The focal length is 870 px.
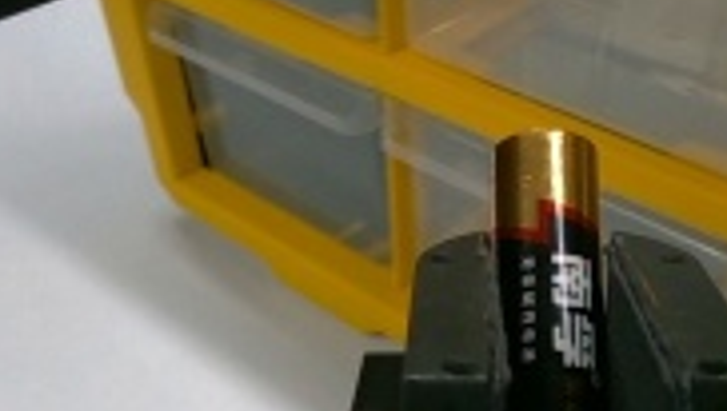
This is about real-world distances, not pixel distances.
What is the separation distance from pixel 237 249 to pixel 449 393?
1.048 feet

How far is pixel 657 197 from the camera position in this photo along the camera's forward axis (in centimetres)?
20.9

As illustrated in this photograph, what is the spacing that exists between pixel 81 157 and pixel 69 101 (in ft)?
0.187

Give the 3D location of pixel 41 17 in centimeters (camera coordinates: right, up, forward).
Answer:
(-19.8, 11.7, 58.0)

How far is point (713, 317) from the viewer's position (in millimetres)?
76

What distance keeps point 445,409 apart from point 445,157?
0.192 m

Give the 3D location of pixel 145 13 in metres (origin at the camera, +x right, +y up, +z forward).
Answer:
(-0.079, 0.071, 0.341)

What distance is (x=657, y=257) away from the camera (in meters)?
0.087

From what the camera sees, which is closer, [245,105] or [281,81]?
[281,81]

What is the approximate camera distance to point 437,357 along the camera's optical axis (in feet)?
0.237

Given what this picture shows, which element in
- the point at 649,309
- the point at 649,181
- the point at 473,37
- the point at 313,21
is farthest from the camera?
the point at 313,21

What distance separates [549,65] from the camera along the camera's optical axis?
0.225m

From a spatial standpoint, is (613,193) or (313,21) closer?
(613,193)

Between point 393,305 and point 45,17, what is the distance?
0.371 m

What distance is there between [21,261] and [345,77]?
18.9cm

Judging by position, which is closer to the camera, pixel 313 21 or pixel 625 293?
pixel 625 293

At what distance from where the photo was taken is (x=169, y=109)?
369 mm

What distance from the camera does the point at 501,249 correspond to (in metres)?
0.089

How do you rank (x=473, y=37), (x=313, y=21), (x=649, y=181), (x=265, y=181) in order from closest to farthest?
(x=649, y=181)
(x=473, y=37)
(x=313, y=21)
(x=265, y=181)

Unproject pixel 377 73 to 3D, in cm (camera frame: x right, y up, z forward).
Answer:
(0.5, 3.9, 26.4)

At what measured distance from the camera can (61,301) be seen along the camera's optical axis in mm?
366

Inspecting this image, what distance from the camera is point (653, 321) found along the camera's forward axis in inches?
2.99

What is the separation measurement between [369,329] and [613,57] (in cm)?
15.7
